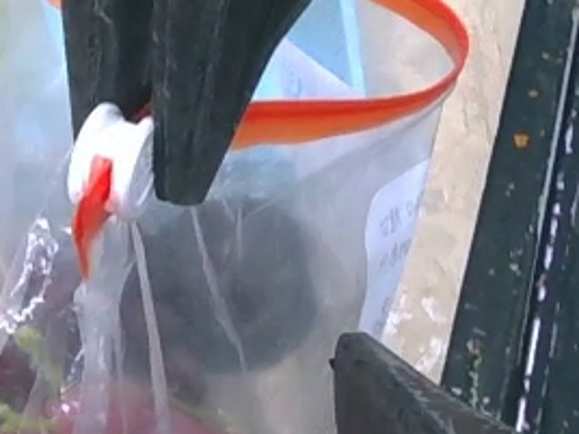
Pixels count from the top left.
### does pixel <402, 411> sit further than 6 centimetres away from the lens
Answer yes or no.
Yes

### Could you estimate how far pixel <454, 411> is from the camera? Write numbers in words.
Eleven centimetres

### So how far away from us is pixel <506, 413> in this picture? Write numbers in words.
Thirty-nine centimetres

